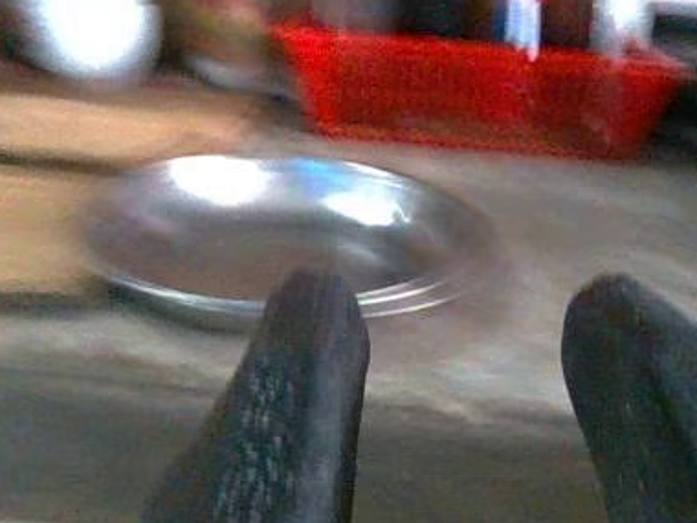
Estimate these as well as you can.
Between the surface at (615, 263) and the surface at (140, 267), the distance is 23.8 cm.
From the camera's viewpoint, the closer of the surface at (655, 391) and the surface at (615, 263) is the surface at (655, 391).
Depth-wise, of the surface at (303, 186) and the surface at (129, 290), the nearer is the surface at (129, 290).
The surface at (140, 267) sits 32.9 cm from the camera.
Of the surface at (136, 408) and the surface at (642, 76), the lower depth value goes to the surface at (136, 408).
